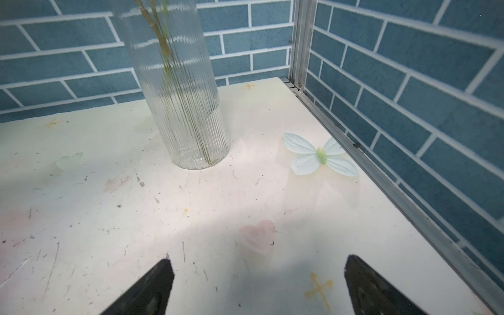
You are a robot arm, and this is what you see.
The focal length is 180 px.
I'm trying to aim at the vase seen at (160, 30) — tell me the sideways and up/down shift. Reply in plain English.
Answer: 79 mm left and 114 mm up to line up with the vase.
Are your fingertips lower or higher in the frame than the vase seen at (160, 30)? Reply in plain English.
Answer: The fingertips are lower in the frame.
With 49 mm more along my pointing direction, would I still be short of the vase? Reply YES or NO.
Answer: YES
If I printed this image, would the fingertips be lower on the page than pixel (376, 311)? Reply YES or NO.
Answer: NO.
